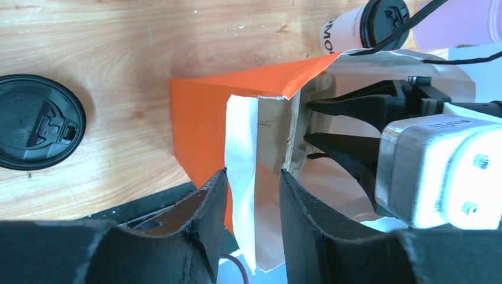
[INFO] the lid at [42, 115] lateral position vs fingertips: 21.6 centimetres left.
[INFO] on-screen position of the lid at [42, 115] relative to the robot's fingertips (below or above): Above.
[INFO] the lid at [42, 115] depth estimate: 25.8 centimetres.
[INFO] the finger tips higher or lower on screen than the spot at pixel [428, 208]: Higher.
